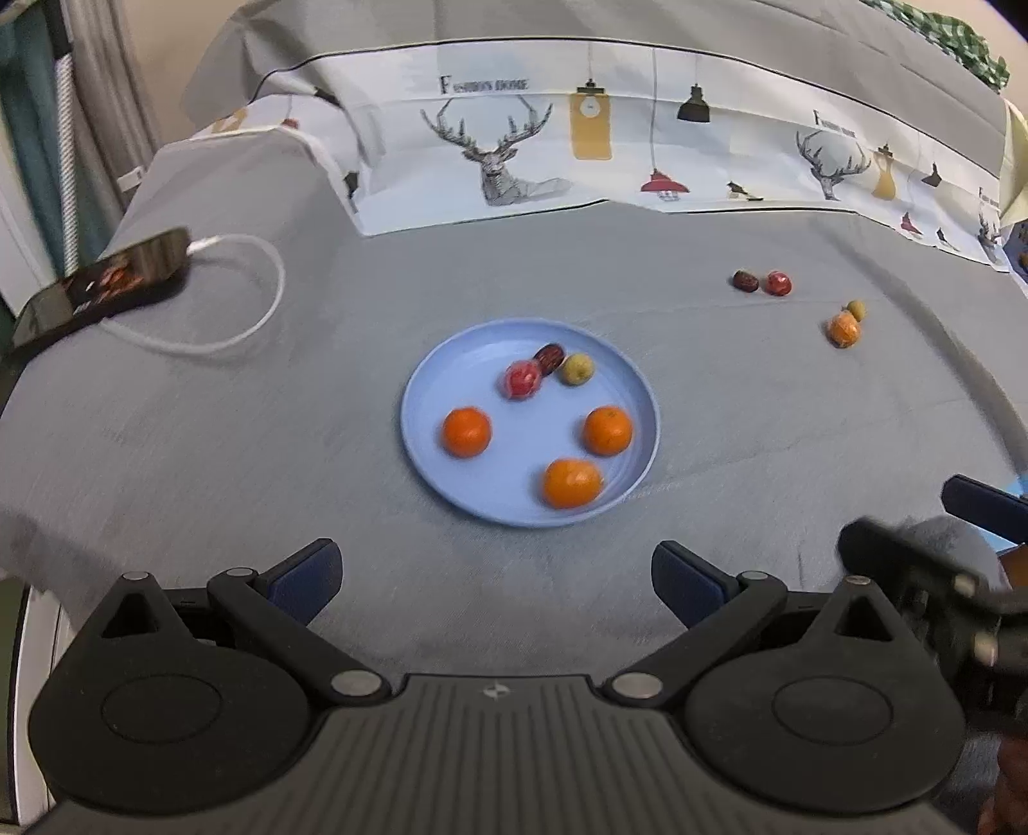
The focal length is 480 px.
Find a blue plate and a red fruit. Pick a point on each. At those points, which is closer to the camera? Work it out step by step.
Blue plate: pixel (494, 485), depth ≈ 34.4 cm
Red fruit: pixel (522, 378), depth ≈ 38.0 cm
Comparison: 34.4 < 38.0
Closer: blue plate
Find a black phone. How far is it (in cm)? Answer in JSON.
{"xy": [144, 273], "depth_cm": 24.1}
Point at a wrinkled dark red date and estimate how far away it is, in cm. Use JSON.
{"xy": [551, 354], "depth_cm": 40.0}
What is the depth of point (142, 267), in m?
0.245
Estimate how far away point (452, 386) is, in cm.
39.0
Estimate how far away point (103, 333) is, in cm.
22.4
